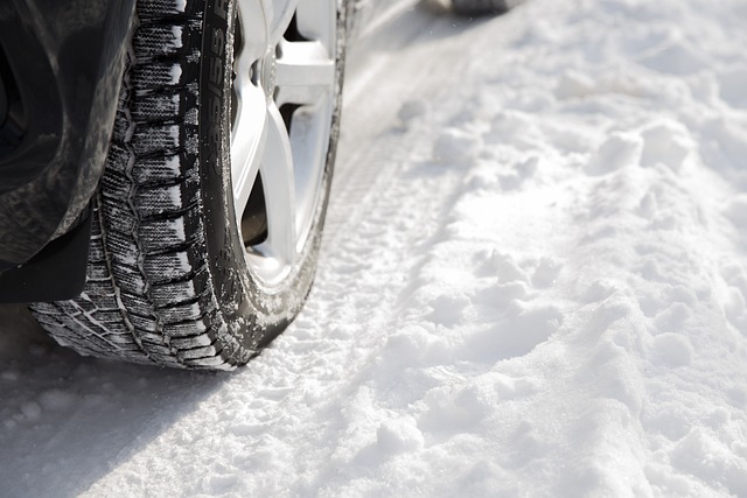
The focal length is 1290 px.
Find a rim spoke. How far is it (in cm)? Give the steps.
Location: (279, 189)
Endpoints: (273, 104), (283, 260)
Size in the image = sqrt((283 - 273)**2 + (260 - 104)**2) = 156 px
Real size ~ 16.5 cm
Depth = focal length * real size / size in the image = 1290 * 16.5 / 156 = 136.4 cm
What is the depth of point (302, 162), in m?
1.477
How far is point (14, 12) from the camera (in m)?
0.967
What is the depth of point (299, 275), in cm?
139.2
